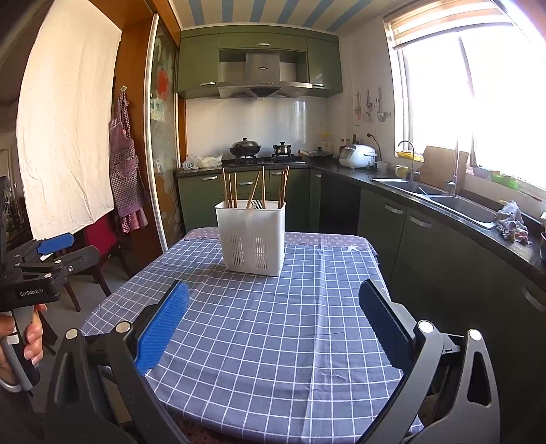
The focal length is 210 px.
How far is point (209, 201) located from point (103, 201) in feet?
3.41

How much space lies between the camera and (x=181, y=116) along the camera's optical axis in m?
1.90

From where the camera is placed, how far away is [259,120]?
2.23 m

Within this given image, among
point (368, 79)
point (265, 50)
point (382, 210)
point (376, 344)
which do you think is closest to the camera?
point (376, 344)

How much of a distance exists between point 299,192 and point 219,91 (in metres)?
1.32

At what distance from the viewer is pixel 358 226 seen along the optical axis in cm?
125.1

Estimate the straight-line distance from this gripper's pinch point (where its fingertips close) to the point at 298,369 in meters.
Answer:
0.20

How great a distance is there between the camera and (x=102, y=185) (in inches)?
39.48

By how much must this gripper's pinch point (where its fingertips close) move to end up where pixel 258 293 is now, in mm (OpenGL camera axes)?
(-27, -101, -279)

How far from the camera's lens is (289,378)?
0.754 ft

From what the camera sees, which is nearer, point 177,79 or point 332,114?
point 177,79

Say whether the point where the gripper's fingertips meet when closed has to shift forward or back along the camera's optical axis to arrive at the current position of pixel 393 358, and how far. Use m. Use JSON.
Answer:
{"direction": "back", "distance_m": 0.066}

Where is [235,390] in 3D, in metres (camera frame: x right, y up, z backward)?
(-0.047, -0.218, -0.212)

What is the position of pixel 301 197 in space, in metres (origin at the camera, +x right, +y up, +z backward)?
(0.306, 0.279, -2.084)

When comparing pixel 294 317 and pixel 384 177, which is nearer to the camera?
pixel 294 317

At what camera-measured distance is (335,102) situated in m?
2.10

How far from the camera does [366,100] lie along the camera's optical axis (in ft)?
5.37

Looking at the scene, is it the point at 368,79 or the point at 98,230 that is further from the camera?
the point at 368,79

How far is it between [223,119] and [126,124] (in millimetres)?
1280

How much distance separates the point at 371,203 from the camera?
1.07 m

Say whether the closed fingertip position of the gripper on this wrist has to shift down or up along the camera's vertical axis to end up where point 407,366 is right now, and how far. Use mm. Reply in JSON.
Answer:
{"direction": "down", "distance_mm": 17}

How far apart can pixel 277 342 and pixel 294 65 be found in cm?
274.5

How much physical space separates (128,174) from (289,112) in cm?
190.2

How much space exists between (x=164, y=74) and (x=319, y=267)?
1.92m

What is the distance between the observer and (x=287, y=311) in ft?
1.18

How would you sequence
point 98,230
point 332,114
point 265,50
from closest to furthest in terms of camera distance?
point 98,230, point 265,50, point 332,114

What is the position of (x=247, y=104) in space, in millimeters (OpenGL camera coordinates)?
(-269, 1393, -2136)
